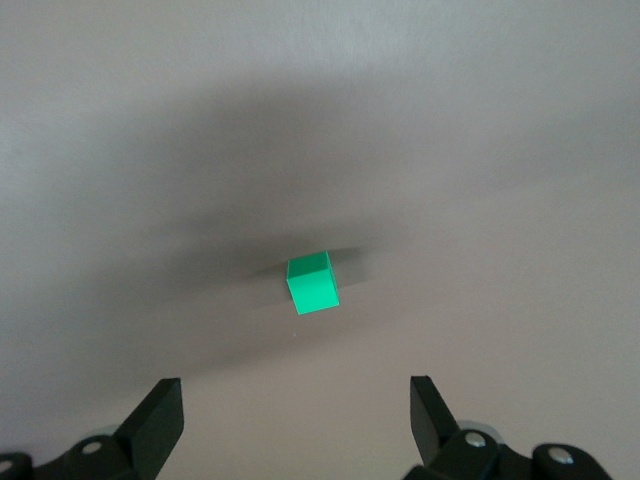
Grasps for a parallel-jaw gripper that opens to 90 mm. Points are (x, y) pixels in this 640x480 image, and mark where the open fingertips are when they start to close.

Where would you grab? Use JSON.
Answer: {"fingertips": [[281, 283], [345, 267]]}

